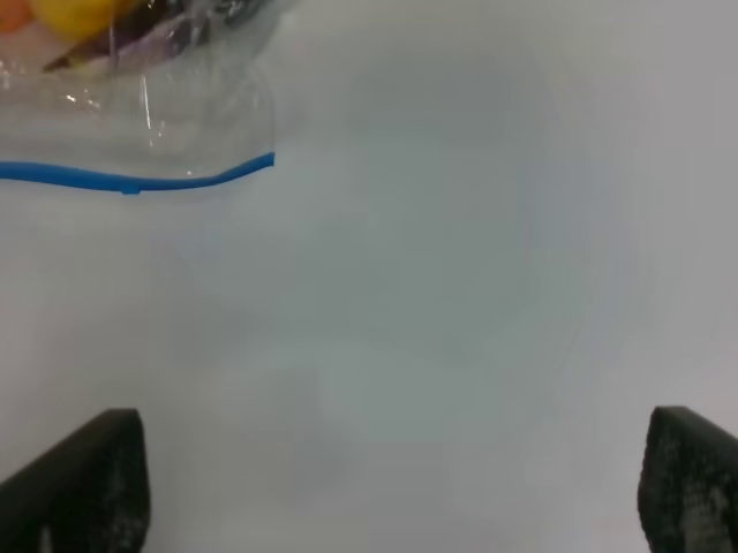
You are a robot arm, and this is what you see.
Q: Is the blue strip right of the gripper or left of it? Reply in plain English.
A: Left for the blue strip.
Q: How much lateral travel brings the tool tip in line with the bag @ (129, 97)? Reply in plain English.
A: About 15.9 centimeters left, I think.
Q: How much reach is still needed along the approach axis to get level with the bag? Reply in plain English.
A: I'd say 37.3 centimeters.
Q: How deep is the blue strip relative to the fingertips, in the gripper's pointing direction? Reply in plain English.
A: Approx. 33.3 centimeters.
